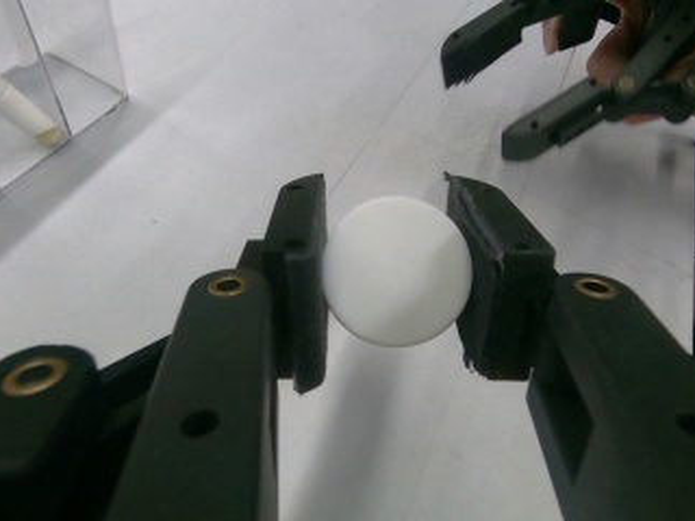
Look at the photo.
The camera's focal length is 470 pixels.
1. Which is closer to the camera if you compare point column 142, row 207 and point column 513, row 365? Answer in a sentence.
Of point column 513, row 365 and point column 142, row 207, the one nearer the lens is point column 513, row 365.
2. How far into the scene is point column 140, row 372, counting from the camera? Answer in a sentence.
Along the camera's viewing axis, point column 140, row 372 is 7.4 cm out.
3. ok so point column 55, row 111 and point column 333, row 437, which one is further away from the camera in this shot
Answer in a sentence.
Between point column 55, row 111 and point column 333, row 437, the one lying at greater depth is point column 55, row 111.
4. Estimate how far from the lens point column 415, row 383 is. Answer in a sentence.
Looking through the camera, point column 415, row 383 is about 19.7 cm away.
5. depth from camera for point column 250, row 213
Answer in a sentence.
In camera coordinates, point column 250, row 213 has a depth of 22.7 cm.
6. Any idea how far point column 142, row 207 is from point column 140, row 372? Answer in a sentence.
The real-world distance between point column 142, row 207 and point column 140, row 372 is approximately 16.1 cm.
